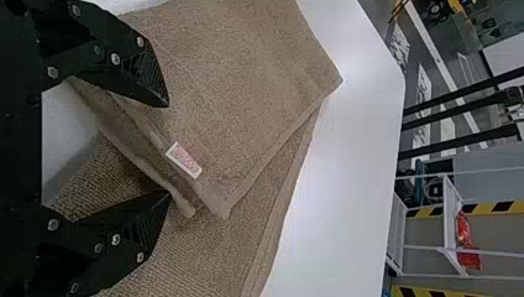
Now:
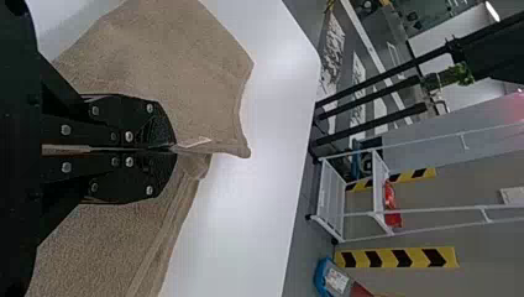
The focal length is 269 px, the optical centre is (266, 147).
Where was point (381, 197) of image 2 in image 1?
[453, 230]
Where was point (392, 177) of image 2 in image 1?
[466, 208]
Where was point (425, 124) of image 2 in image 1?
[511, 148]
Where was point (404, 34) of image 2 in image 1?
[478, 43]
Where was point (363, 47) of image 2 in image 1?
[430, 58]
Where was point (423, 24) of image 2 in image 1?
[502, 31]
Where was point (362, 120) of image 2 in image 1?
[427, 140]
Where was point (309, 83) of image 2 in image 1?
[394, 108]
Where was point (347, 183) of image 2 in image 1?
[409, 209]
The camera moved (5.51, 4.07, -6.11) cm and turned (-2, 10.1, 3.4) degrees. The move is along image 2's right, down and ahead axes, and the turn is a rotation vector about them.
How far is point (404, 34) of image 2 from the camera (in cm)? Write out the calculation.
In image 1: (478, 43)
Lens distortion: small
Corrected for the turn = (478, 43) rotated by (2, -10.1, -3.4) degrees = (406, 34)
Disparity in x = 406 − 404 = 2 px, too small to triangulate
Depth by eye ≈ 784.7 cm
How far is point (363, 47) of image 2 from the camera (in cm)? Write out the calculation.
In image 1: (430, 58)
Lens distortion: small
Corrected for the turn = (430, 58) rotated by (2, -10.1, -3.4) degrees = (367, 48)
Disparity in x = 367 − 363 = 4 px, too small to triangulate
Depth by eye ≈ 481.9 cm
